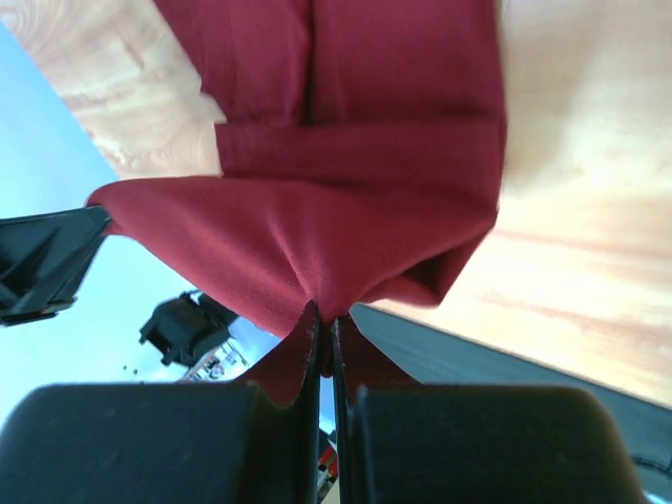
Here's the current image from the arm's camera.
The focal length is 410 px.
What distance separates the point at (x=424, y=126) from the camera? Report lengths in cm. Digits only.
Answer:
21.7
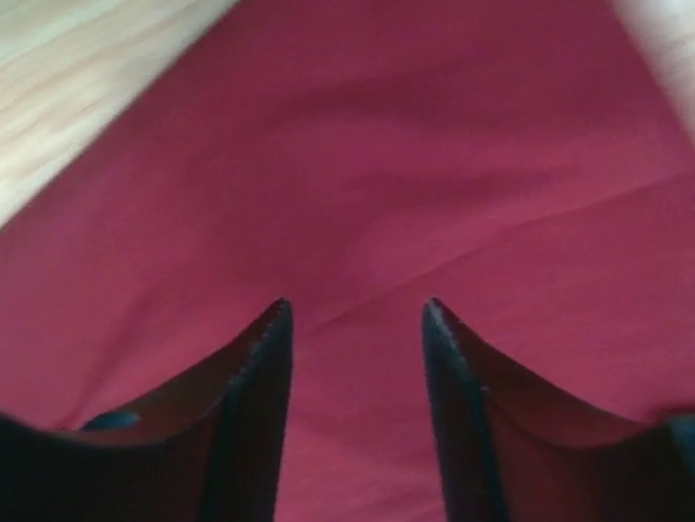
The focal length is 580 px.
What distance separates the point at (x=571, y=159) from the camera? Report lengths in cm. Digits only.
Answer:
21.1
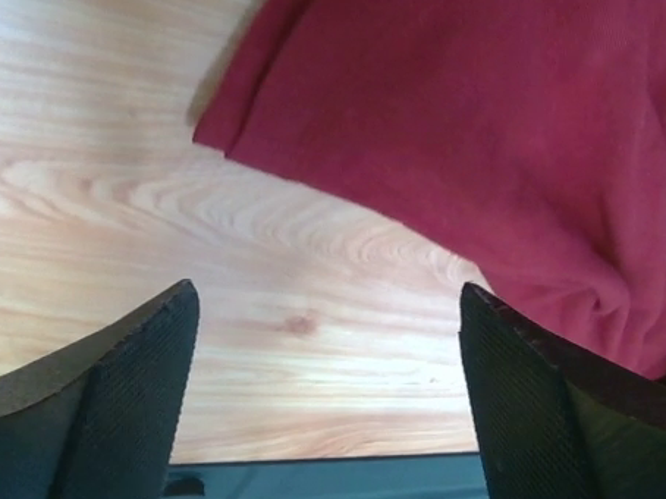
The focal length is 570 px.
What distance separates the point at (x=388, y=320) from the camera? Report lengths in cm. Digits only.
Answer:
25.3
